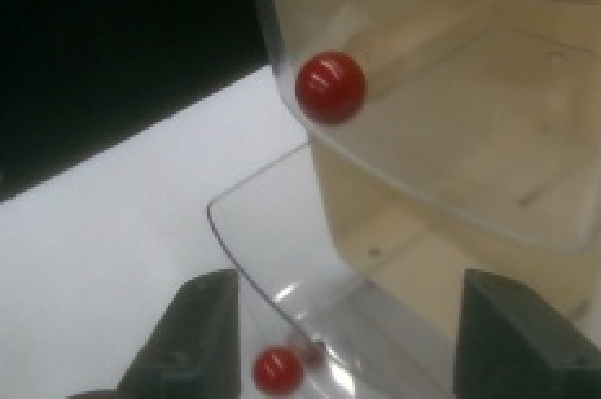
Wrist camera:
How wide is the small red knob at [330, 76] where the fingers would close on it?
1.6 cm
